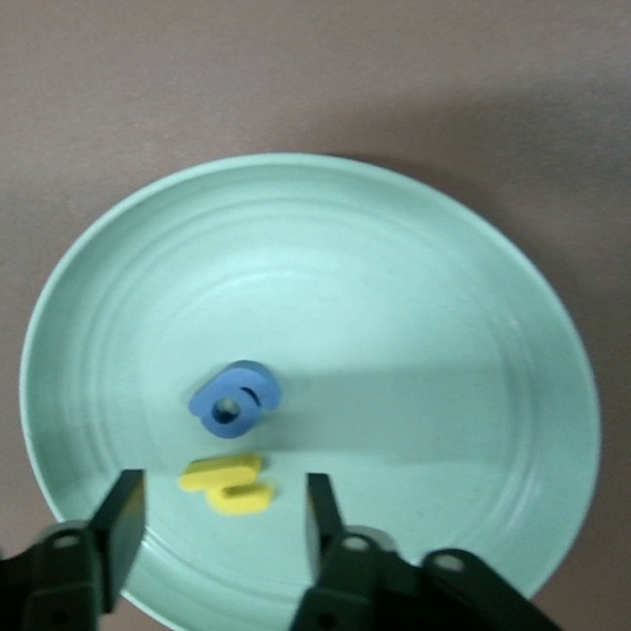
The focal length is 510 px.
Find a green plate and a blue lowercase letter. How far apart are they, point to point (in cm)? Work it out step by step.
Green plate: pixel (463, 303), depth ~ 16.5 cm
Blue lowercase letter: pixel (235, 400), depth ~ 19.4 cm
Gap across the image ~ 8.3 cm
Depth gap = 19.4 - 16.5 = 2.9 cm
Straight-line distance = sqrt(gap across the image**2 + depth gap**2) = sqrt(8.3**2 + 2.9**2) = 8.8 cm
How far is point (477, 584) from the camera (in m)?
0.100
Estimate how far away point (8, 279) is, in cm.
20.8
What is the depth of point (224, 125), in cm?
17.4
